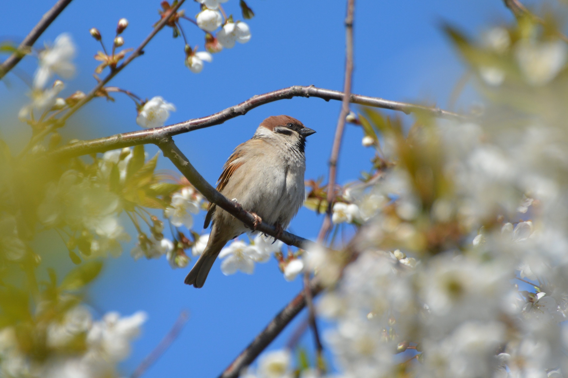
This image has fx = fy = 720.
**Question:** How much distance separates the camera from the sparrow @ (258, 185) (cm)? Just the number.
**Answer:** 46.6

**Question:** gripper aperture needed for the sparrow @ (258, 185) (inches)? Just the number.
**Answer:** 2.2

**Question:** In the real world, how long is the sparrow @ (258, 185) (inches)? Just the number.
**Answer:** 5.1

